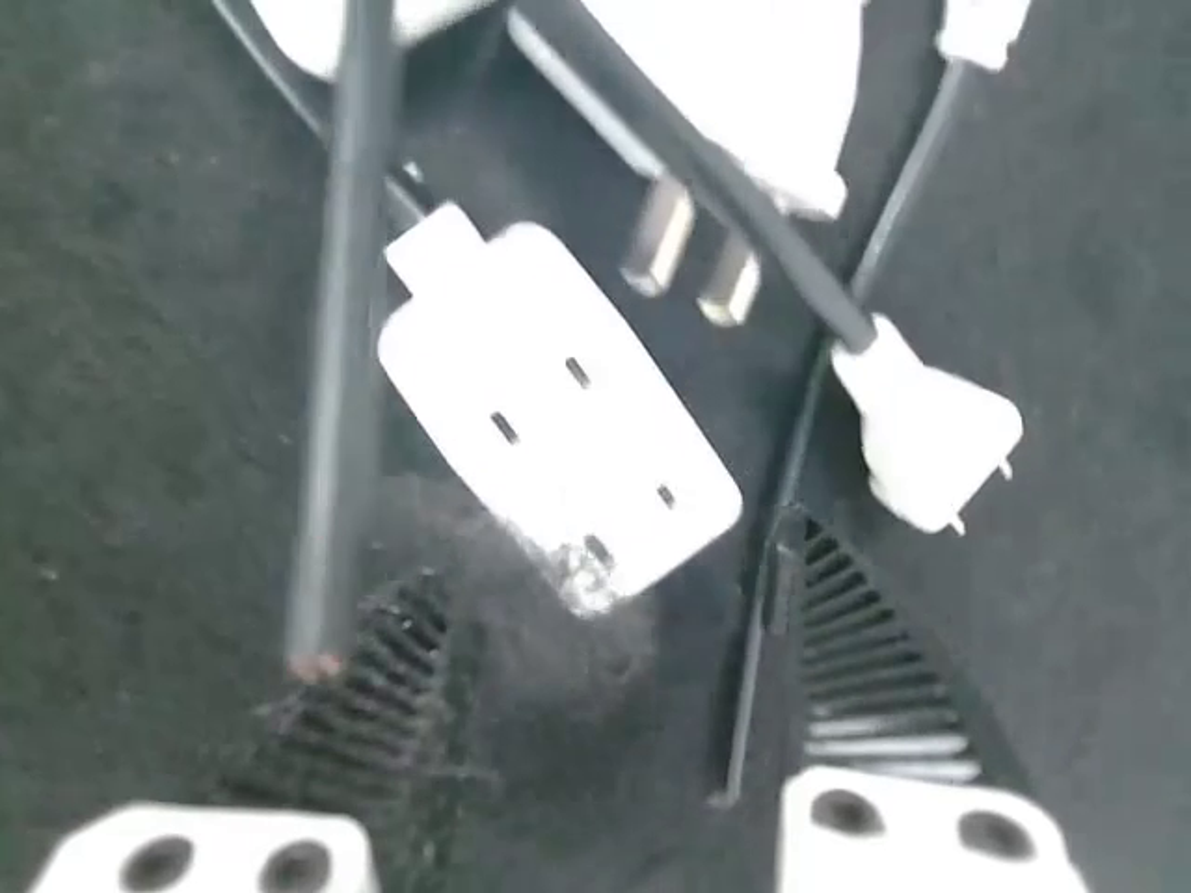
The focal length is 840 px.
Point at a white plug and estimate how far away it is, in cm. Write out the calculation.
Location: (936, 432)
Endpoints: (871, 487), (947, 372)
Size in the image = √((947 − 871)² + (487 − 372)²) = 138 px
True size ≈ 2.3 cm
Distance from the camera = focal length × true size / size in the image = 840 × 2.3 / 138 = 14.0 cm
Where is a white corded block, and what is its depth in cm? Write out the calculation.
Location: (518, 367)
Endpoints: (415, 229), (670, 570)
Size in the image = √((670 − 415)² + (570 − 229)²) = 426 px
True size ≈ 6.1 cm
Distance from the camera = focal length × true size / size in the image = 840 × 6.1 / 426 = 12.0 cm
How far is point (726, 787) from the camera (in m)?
0.170
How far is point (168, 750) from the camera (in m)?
0.142
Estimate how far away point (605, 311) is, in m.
0.112
